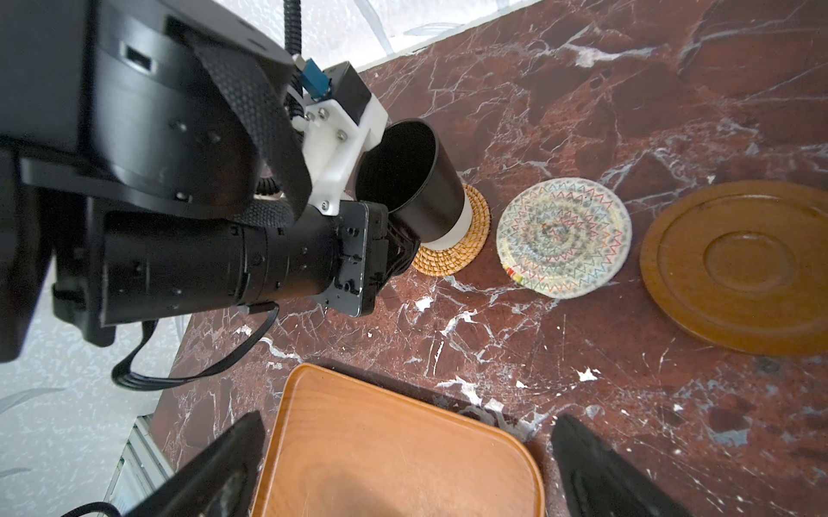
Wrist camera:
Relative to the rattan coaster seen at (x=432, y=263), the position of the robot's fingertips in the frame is lower.
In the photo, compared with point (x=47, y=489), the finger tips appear higher.
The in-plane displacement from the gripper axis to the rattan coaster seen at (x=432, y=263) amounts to 4 centimeters right and 6 centimeters down.
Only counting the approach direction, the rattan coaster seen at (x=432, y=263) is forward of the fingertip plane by 23 centimeters.
